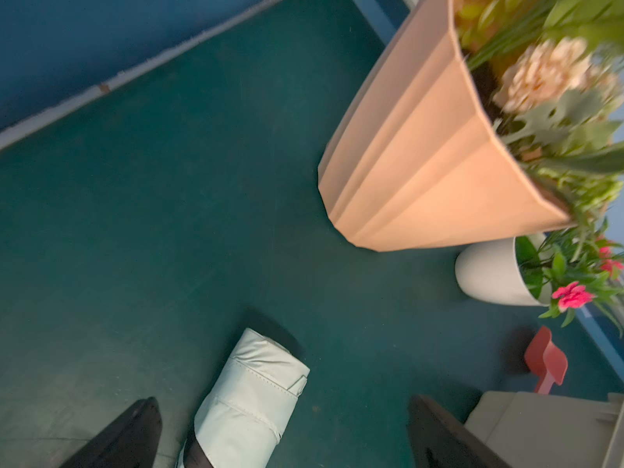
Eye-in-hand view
(1) Between the point at (445, 326) and the point at (282, 355), what's the distance, in mm?
Solution: Approx. 246 mm
(2) Between the point at (124, 27) and the point at (186, 24), what's the distance, in mm?
Solution: Approx. 74 mm
(3) Between the point at (215, 31) and the point at (32, 32), what's the distance, in mm?
Solution: Approx. 166 mm
(4) If I'm looking through this camera, how far away is the point at (282, 355), in mm?
Solution: Approx. 223 mm
(5) Need depth of the point at (124, 27) from the camera. (in mm)
Solution: Approx. 235 mm
(6) Does the point at (364, 169) lie beyond 500 mm of the camera? (yes/no)
Solution: No
(7) Find the distance between the point at (215, 31) and the camera. (in mm)
Solution: Approx. 295 mm
